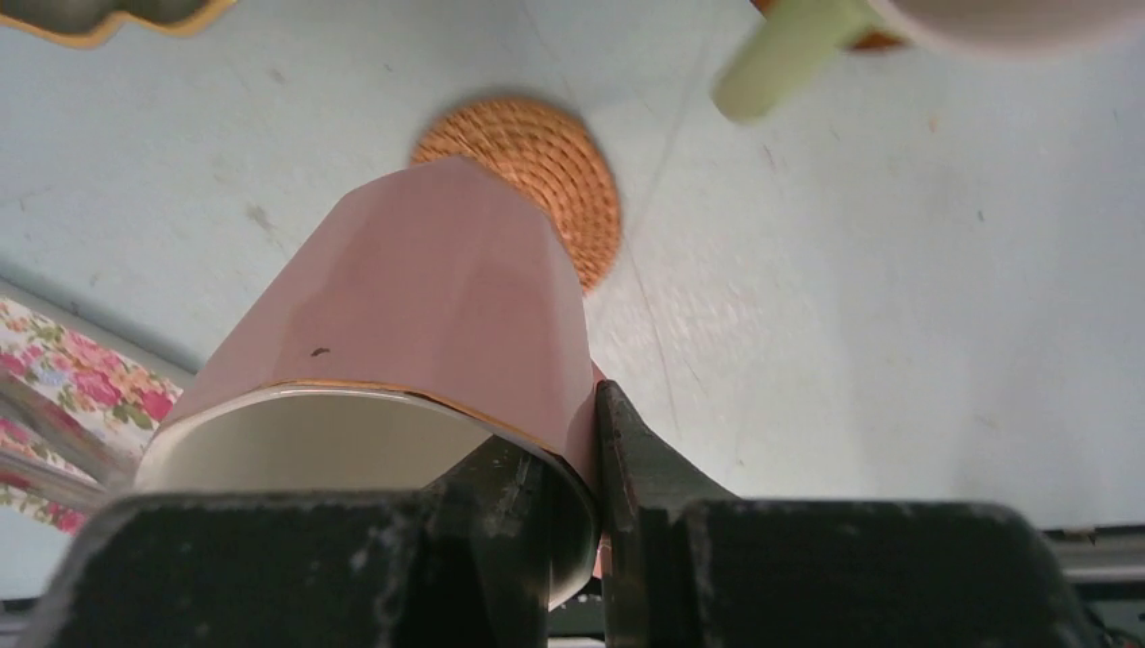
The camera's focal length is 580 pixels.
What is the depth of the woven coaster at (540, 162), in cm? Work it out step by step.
Real size ≈ 8.8 cm
Opposite edges: (453, 109), (621, 234)
Size in the image = √((621 - 453)² + (234 - 109)²) = 209 px
Depth = focal length × real size / size in the image = 580 × 8.8 / 209 = 24.4 cm
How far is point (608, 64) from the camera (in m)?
0.23
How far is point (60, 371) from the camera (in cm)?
36.0
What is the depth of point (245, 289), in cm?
30.8
